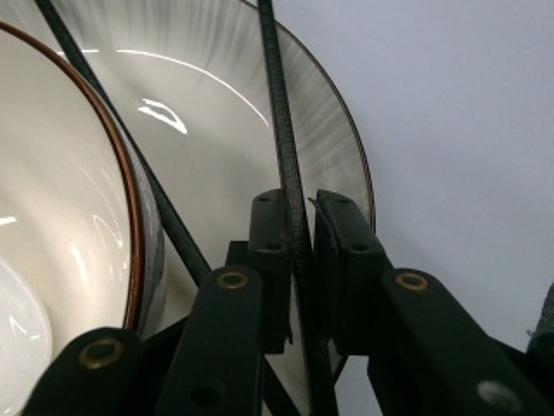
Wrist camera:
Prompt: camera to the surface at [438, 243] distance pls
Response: 0.141 m

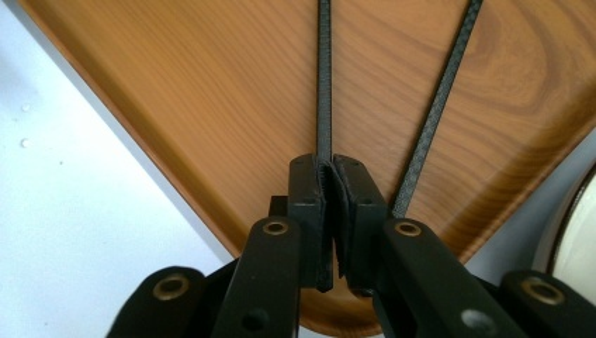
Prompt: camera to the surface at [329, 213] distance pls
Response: 0.094 m

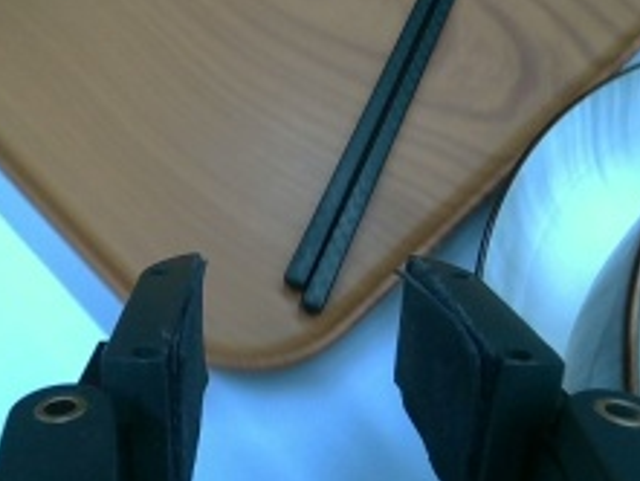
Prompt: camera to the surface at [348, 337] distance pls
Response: 0.166 m

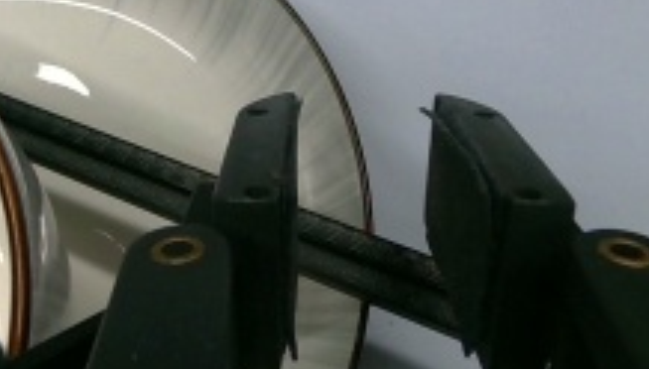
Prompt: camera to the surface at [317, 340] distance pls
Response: 0.128 m

